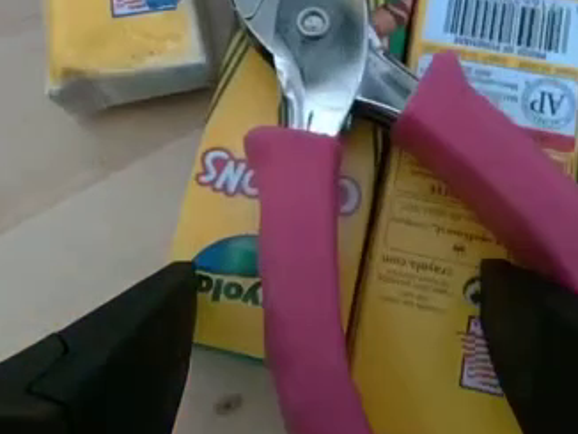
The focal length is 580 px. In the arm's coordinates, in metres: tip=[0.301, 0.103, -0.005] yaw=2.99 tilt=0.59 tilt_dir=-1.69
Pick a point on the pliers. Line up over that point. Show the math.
Pliers: at (312, 192)
Going straight down, the gripper lands at: (334, 279)
Gap right in the image: about -0.004 m
Gap up in the image: about 0.014 m
Image right, in the arm's axes = (cos(yaw), sin(yaw)) = (cos(2.99), sin(2.99)) = (-0.989, 0.151)
Image up, in the arm's axes = (-sin(yaw), cos(yaw)) = (-0.151, -0.989)
Move = gap right * image right + gap up * image up = -0.004 * (-0.989, 0.151) + 0.014 * (-0.151, -0.989) = (0.002, -0.014) m
Goal = tip + move = (0.301, 0.103) + (0.002, -0.014) = (0.303, 0.089) m
Distance to move = sqrt(0.002^2 + (-0.014)^2) = 0.014 m
Lined up before moving (within 0.02 m)? 0.014 < 0.02, so yes
